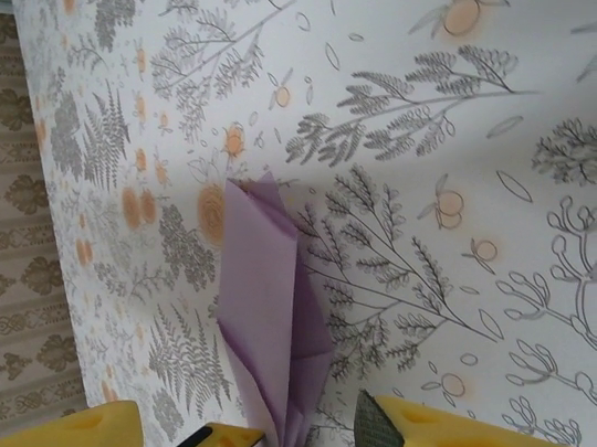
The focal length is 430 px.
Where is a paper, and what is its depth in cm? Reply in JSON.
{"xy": [269, 314], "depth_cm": 25.3}
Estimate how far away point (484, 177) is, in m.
0.14
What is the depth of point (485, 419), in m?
0.16
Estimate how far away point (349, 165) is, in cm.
18.5
